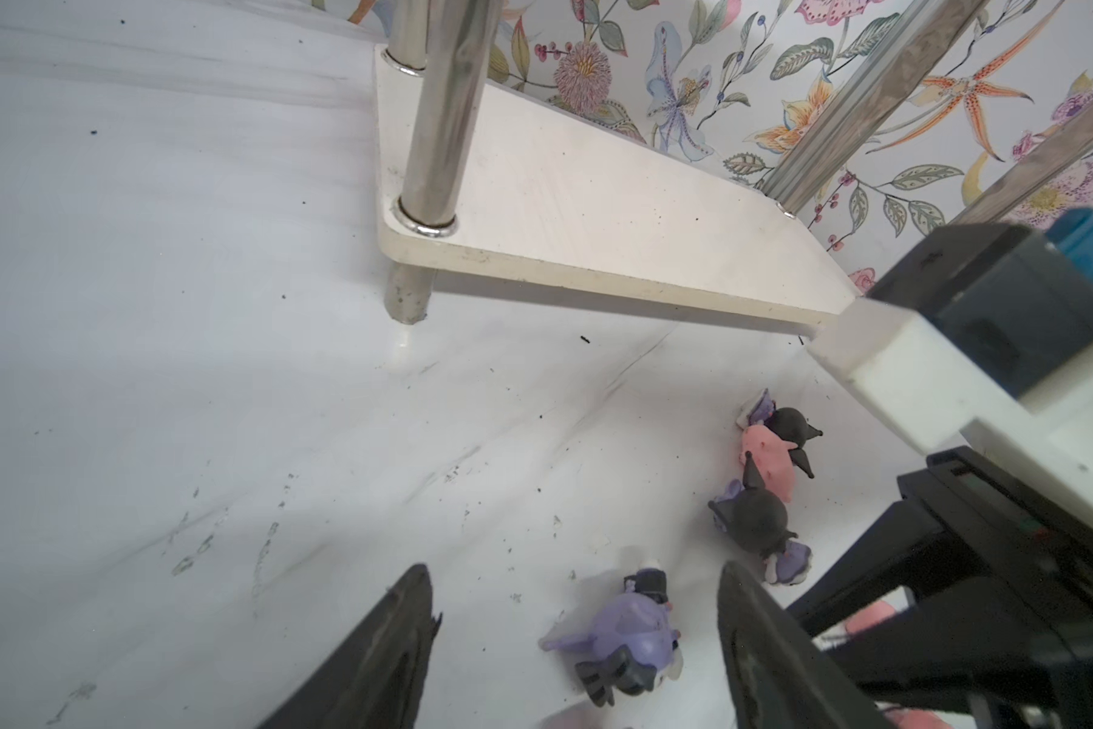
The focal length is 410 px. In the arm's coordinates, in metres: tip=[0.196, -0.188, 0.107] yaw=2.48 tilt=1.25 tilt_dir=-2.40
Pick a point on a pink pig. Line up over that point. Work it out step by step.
Pink pig: at (762, 444)
Going straight down, the gripper lands at: (459, 662)
Error right in the image ≈ 0.182 m
Error up in the image ≈ 0.123 m
Image right, in the arm's axes = (cos(yaw), sin(yaw)) = (cos(2.48), sin(2.48)) = (-0.789, 0.614)
Image up, in the arm's axes = (-sin(yaw), cos(yaw)) = (-0.614, -0.789)
Move = error right × image right + error up × image up = 0.182 × (-0.789, 0.614) + 0.123 × (-0.614, -0.789) = (-0.219, 0.015) m
Target = tip + move = (0.196, -0.188) + (-0.219, 0.015) = (-0.023, -0.173) m
Distance to move = √((-0.219)² + 0.015²) = 0.220 m
Lined up before the move (within 0.02 m)? 0.220 ≥ 0.02, so no
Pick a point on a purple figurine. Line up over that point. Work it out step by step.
Purple figurine: at (629, 644)
Going straight down, the gripper lands at: (459, 662)
Error right in the image ≈ 0.058 m
Error up in the image ≈ 0.004 m
Image right, in the arm's axes = (cos(yaw), sin(yaw)) = (cos(2.48), sin(2.48)) = (-0.789, 0.614)
Image up, in the arm's axes = (-sin(yaw), cos(yaw)) = (-0.614, -0.789)
Move = error right × image right + error up × image up = 0.058 × (-0.789, 0.614) + 0.004 × (-0.614, -0.789) = (-0.048, 0.032) m
Target = tip + move = (0.196, -0.188) + (-0.048, 0.032) = (0.148, -0.156) m
Distance to move = √((-0.048)² + 0.032²) = 0.058 m
Lined up before the move (within 0.02 m)? 0.058 ≥ 0.02, so no
